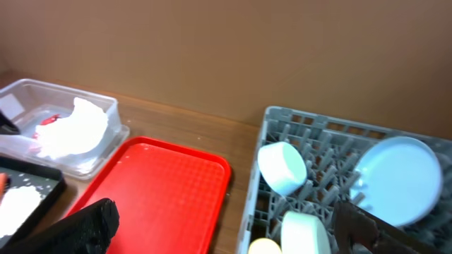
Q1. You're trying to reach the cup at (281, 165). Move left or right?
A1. right

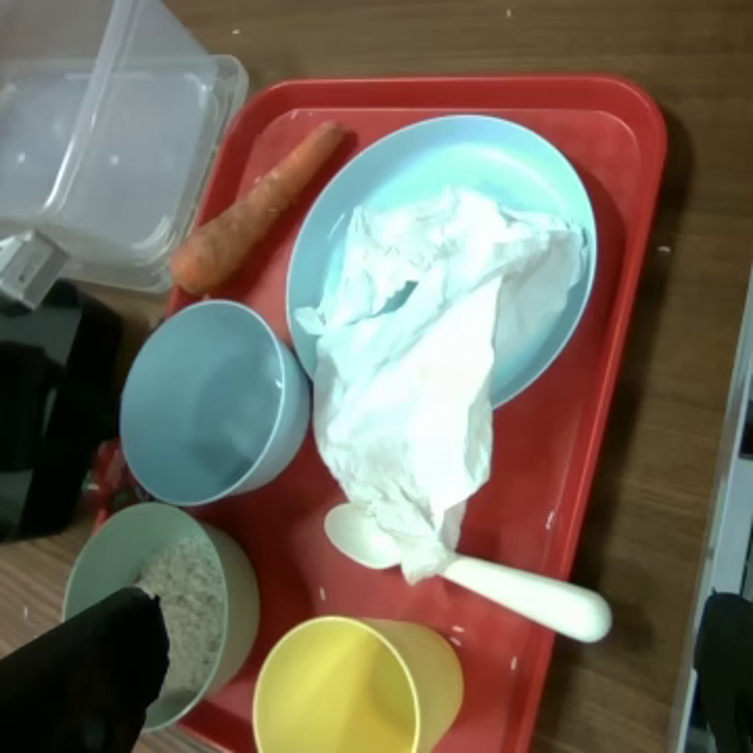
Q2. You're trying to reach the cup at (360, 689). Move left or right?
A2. left

